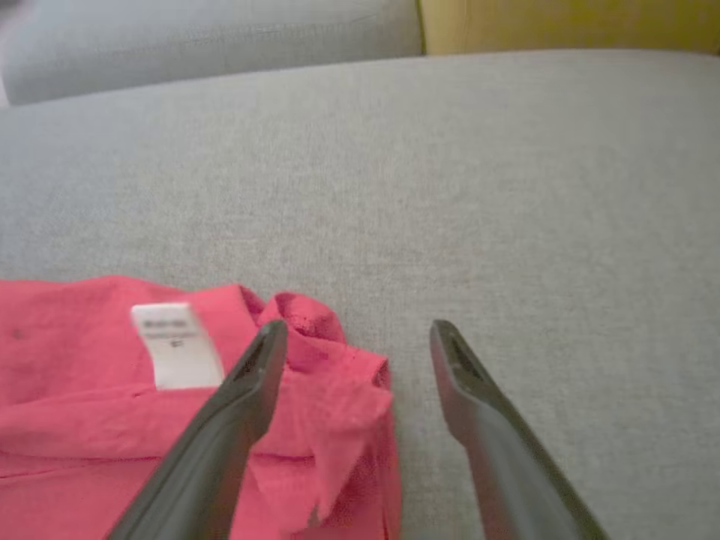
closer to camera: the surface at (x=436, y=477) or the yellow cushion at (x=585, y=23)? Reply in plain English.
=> Between the surface at (x=436, y=477) and the yellow cushion at (x=585, y=23), the one closer to the camera is the surface at (x=436, y=477).
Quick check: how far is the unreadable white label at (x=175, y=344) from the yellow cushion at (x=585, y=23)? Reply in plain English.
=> The straight-line distance between the unreadable white label at (x=175, y=344) and the yellow cushion at (x=585, y=23) is 17.9 in.
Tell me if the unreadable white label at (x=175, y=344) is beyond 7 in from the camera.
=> no
